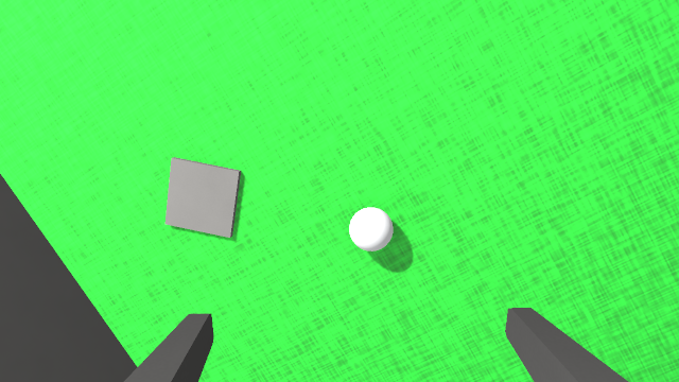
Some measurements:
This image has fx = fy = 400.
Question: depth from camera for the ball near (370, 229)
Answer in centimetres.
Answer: 23.4 centimetres

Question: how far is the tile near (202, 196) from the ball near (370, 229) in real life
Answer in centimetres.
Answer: 11.4 centimetres

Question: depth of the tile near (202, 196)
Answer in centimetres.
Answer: 26.4 centimetres

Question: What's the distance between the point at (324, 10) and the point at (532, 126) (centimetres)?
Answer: 14.1 centimetres

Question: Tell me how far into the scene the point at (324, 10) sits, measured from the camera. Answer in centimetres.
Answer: 23.9 centimetres

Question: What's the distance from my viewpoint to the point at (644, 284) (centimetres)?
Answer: 25.2 centimetres

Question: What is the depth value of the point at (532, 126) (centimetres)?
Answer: 24.0 centimetres

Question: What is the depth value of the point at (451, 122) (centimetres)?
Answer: 24.4 centimetres

